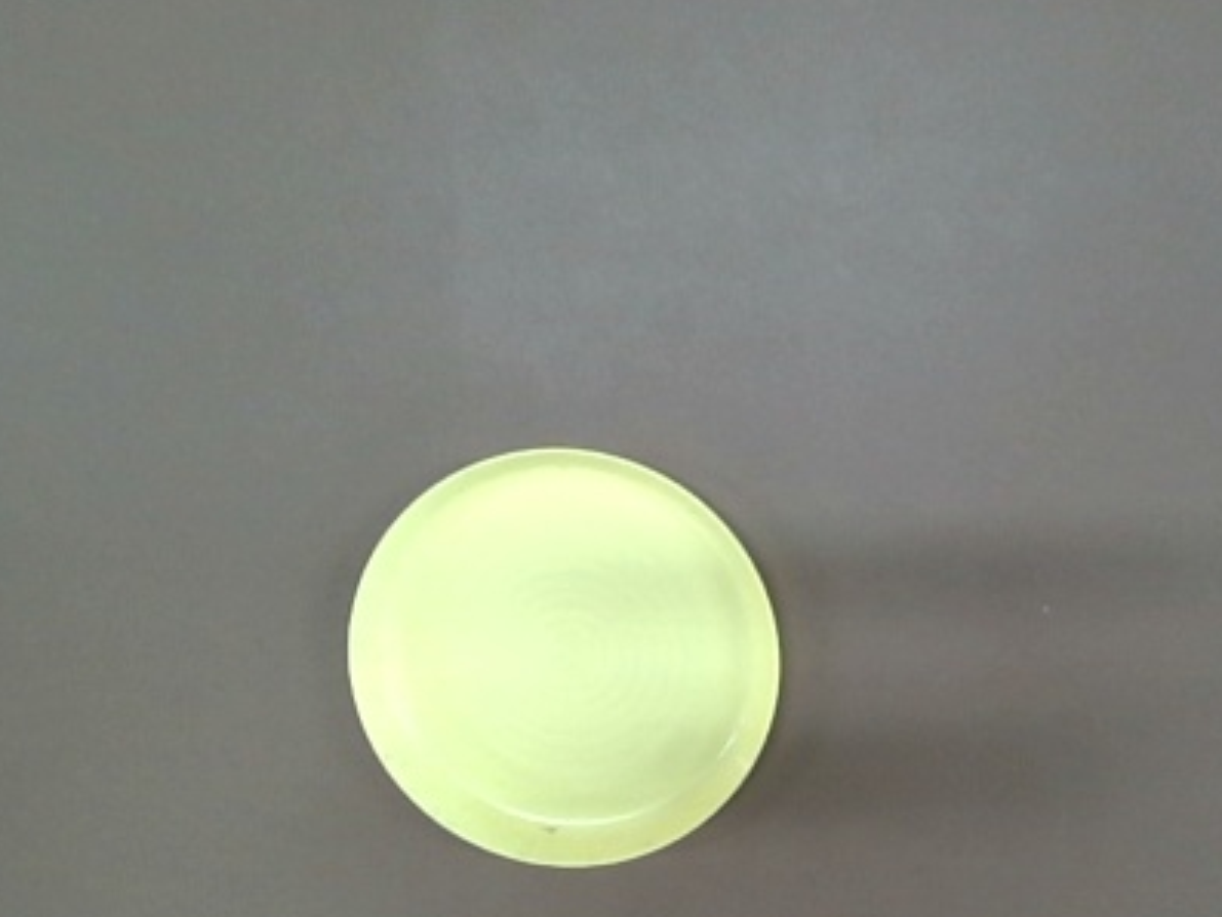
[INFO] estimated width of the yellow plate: 0.187m
